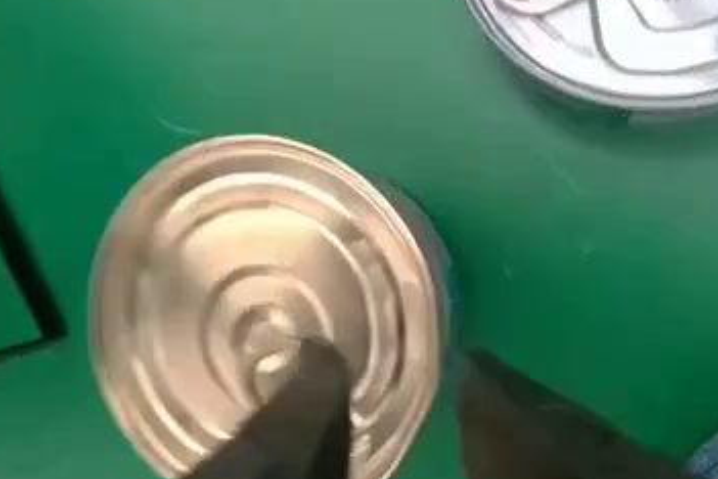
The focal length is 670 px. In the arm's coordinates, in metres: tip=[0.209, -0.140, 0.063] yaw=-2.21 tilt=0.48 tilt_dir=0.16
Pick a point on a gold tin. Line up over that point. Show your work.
Gold tin: at (266, 314)
Going straight down, the gripper lands at: (423, 358)
Gap right in the image ≈ -0.029 m
Gap up in the image ≈ 0.007 m
Image right, in the arm's axes = (cos(yaw), sin(yaw)) = (cos(-2.21), sin(-2.21)) = (-0.597, -0.803)
Image up, in the arm's axes = (-sin(yaw), cos(yaw)) = (0.803, -0.597)
Move = gap right × image right + gap up × image up = -0.029 × (-0.597, -0.803) + 0.007 × (0.803, -0.597) = (0.023, 0.019) m
Goal = tip + move = (0.209, -0.140) + (0.023, 0.019) = (0.232, -0.121) m
Distance to move = √(0.023² + 0.019²) = 0.030 m
Lined up to begin with (within 0.02 m)? 0.030 ≥ 0.02, so no
